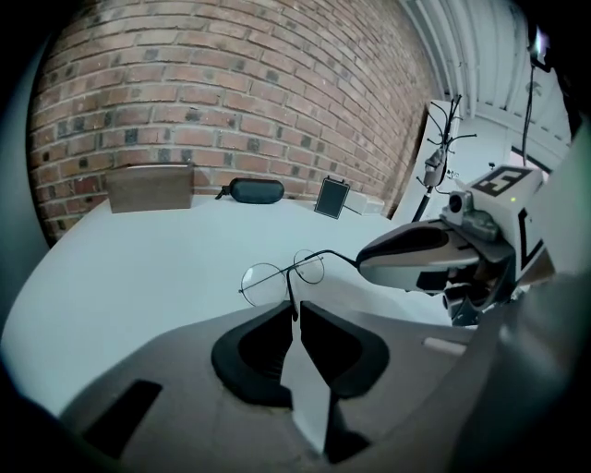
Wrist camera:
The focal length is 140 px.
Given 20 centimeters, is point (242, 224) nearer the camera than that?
no
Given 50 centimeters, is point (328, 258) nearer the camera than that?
yes
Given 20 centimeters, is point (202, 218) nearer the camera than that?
no
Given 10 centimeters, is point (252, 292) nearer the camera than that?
no
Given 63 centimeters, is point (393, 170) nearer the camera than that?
no
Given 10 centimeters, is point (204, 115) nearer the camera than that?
no
